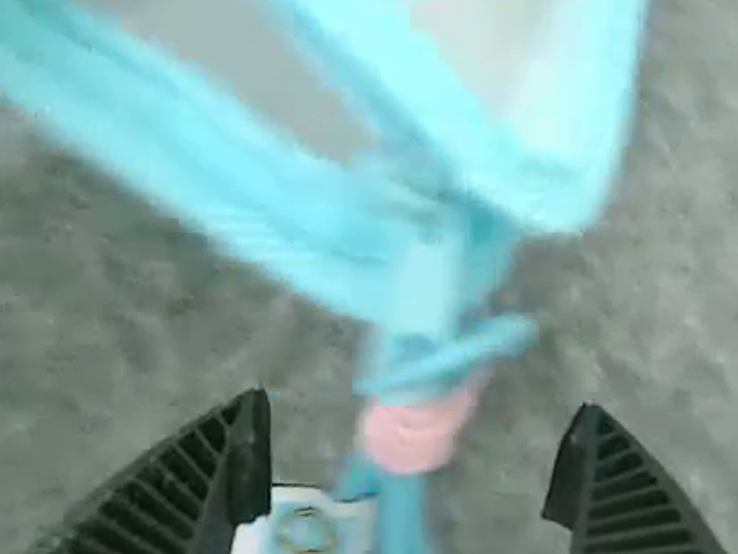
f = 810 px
Which is the more faraway one, the spot at 710,177 or the spot at 2,230? The spot at 710,177 is the more distant one.
Let me know the depth of the spot at 488,511. 7.2 inches.
Calculate the distance from the spot at 710,177 to the spot at 513,466. approx 3.7 inches
The spot at 482,531 — depth? About 7.2 inches.
